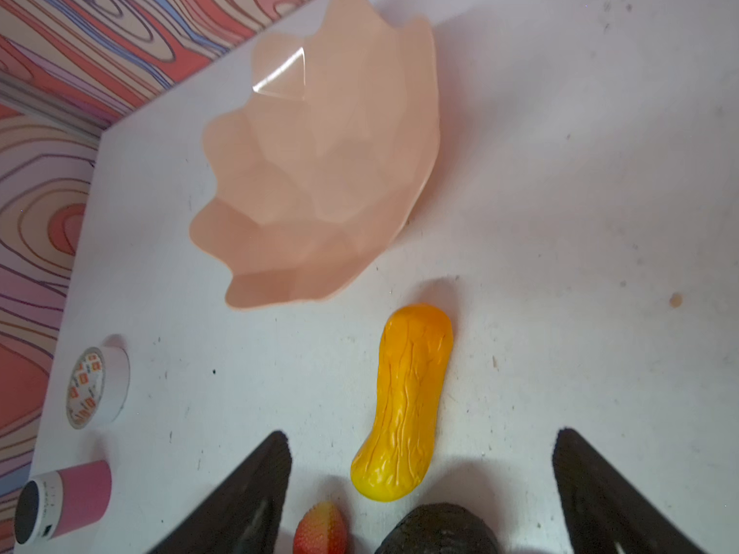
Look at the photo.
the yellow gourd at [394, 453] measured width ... 0.040 meters
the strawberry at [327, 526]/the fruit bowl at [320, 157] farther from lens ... the fruit bowl
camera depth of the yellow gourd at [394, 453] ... 0.200 meters
